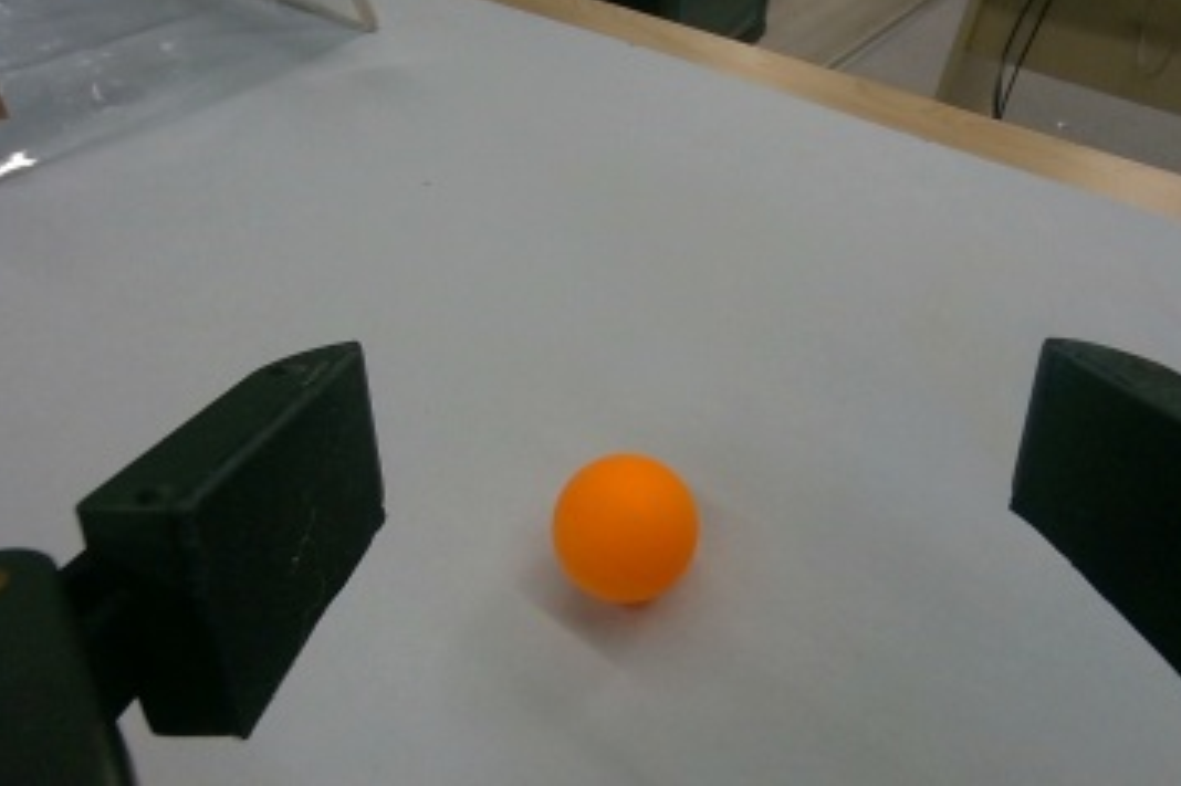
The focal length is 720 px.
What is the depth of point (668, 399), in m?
0.26
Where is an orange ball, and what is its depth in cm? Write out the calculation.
Location: (622, 532)
Opposite edges: (625, 456), (625, 605)
Size in the image = 605 − 456 = 149 px
Actual size ≈ 3.9 cm
Depth = focal length × actual size ÷ size in the image = 720 × 3.9 ÷ 149 = 18.8 cm
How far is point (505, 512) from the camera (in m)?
0.22
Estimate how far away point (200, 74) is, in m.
0.41
